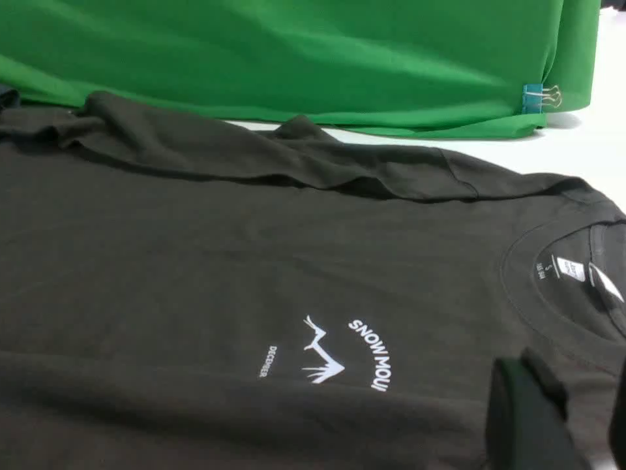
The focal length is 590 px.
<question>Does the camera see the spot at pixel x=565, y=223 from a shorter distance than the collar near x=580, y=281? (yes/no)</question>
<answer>no</answer>
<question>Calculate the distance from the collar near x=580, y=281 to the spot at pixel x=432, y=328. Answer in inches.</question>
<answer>It's about 4.6 inches.</answer>
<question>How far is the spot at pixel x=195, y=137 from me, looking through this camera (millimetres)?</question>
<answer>I'd estimate 619 millimetres.</answer>
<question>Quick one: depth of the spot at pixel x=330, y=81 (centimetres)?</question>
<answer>Roughly 64.7 centimetres from the viewpoint.</answer>
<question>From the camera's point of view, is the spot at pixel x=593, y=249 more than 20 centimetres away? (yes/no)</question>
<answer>yes</answer>
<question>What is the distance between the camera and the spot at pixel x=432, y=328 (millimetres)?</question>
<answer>Looks like 373 millimetres.</answer>
